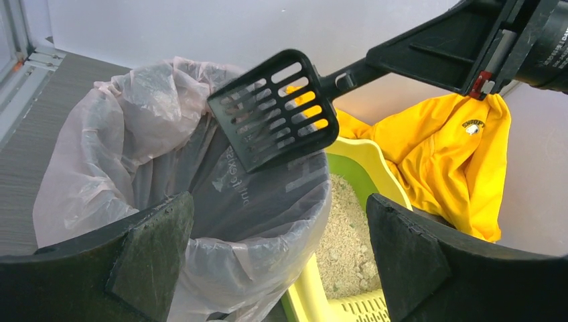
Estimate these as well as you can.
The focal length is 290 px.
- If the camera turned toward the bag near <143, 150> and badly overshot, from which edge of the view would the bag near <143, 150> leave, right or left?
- right
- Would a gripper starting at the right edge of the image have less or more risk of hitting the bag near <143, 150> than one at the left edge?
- less
